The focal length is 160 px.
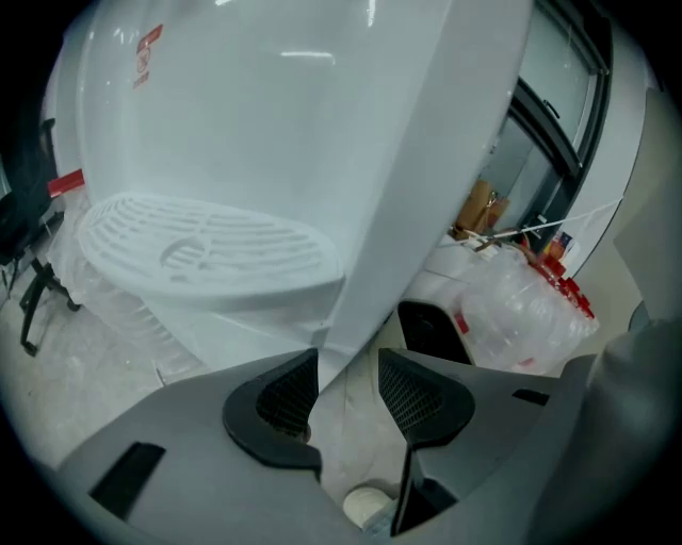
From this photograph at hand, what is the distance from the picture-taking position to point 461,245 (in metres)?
0.398

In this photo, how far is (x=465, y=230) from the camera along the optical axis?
1.281 ft

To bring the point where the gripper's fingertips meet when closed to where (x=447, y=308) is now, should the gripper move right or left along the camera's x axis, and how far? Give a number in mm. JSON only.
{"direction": "right", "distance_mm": 294}

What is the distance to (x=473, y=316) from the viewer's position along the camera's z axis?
35.6cm

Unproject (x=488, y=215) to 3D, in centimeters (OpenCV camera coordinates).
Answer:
(39.8, -15.2, 34.7)

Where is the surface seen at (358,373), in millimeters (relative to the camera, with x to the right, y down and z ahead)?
(40, 303, 426)

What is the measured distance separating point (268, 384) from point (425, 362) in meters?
0.071

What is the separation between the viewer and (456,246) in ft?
1.288

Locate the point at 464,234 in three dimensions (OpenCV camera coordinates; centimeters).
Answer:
(33.9, -10.2, 39.4)

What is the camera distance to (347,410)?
34.6cm

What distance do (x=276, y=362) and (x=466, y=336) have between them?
1.580 feet

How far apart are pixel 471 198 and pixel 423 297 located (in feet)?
1.052

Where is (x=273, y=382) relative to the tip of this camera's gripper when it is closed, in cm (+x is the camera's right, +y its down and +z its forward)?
(-3.8, -0.7, -5.4)

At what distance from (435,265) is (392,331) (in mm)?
225

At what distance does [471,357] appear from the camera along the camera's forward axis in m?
0.319

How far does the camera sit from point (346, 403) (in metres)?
0.358

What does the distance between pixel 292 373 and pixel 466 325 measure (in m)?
0.470

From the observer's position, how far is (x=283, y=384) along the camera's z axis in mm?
62

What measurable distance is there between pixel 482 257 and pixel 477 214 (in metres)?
0.124

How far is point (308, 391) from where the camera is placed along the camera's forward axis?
8.1 cm

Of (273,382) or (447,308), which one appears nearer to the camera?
(273,382)
